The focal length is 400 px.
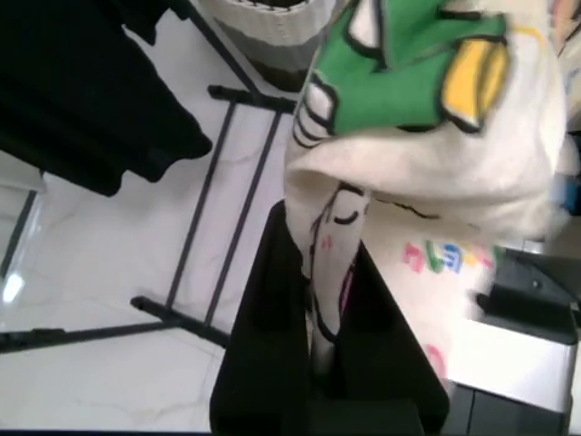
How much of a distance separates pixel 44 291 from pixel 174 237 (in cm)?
55.1

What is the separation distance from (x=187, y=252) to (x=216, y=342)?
0.964ft

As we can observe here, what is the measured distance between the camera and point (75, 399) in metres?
1.217

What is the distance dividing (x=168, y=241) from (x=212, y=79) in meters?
0.561

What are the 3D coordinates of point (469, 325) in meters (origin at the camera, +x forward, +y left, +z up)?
(0.308, -0.138, -0.083)

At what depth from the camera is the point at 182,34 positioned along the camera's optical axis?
138.5 cm

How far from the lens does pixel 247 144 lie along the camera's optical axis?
4.035 ft

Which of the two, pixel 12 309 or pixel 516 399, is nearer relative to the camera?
pixel 516 399

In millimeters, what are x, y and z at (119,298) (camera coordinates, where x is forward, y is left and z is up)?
(1254, 561, -265)

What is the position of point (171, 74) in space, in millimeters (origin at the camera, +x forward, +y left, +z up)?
(1365, 422, 507)

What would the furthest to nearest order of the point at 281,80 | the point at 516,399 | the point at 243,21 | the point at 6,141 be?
the point at 281,80
the point at 243,21
the point at 6,141
the point at 516,399

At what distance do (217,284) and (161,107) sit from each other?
0.611 m

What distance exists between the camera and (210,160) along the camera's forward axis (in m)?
1.251

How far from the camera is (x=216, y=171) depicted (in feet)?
4.068

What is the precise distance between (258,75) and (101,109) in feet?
2.299

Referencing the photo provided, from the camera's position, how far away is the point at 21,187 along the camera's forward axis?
134.5 centimetres

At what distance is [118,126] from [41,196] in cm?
98.2

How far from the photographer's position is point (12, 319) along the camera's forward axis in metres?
1.352

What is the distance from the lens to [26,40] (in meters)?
0.473

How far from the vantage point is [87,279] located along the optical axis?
1.300 meters

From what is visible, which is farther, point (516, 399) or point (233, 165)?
point (233, 165)

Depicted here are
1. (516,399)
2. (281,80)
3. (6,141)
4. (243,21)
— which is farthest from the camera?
(281,80)

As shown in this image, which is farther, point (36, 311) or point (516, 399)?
point (36, 311)
